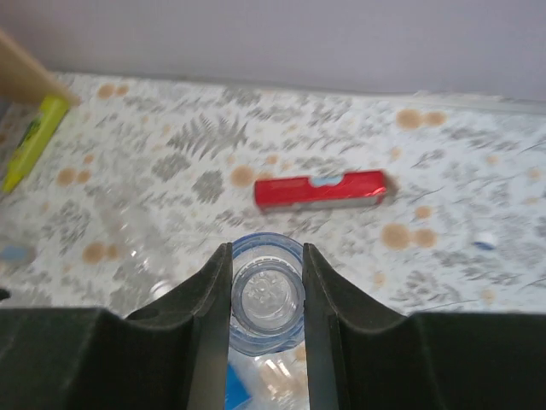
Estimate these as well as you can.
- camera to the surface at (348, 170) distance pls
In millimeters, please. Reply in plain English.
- Measured from the camera, the surface at (348, 170) is 536mm away.
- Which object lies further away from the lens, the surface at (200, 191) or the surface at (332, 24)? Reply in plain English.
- Of the surface at (200, 191) and the surface at (332, 24), the camera is farther from the surface at (200, 191).
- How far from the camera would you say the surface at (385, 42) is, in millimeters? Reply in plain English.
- The surface at (385, 42) sits 504mm from the camera.
